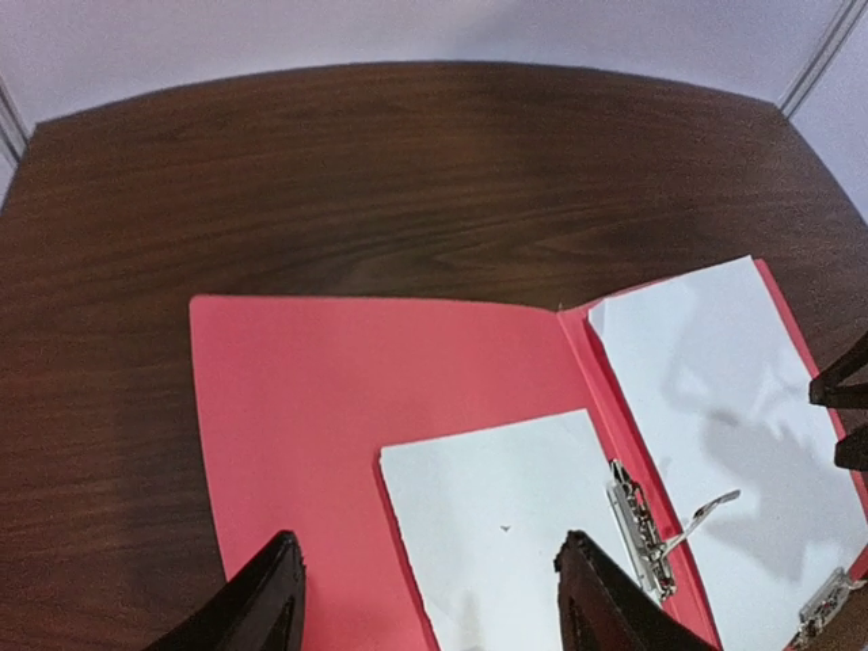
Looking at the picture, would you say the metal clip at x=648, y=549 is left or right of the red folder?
right
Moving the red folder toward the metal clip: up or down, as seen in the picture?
down
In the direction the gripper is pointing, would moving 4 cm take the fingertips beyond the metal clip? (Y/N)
N
